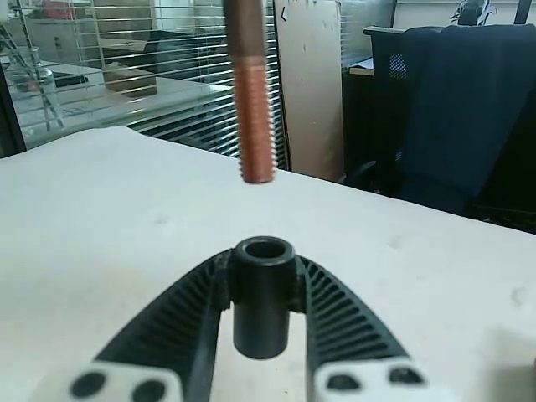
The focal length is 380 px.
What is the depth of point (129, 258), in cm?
35.6
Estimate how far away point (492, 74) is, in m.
0.628
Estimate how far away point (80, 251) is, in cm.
36.6
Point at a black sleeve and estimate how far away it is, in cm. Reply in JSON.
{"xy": [263, 301], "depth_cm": 12.1}
